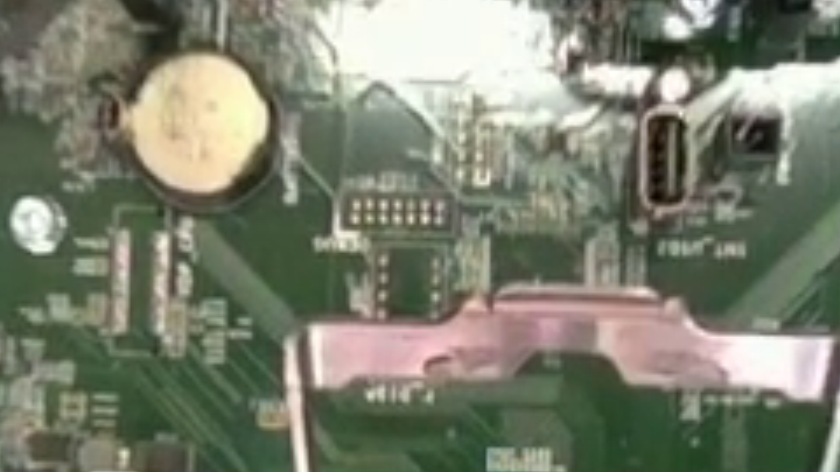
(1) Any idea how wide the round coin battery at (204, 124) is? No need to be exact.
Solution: Looks like 23 millimeters.
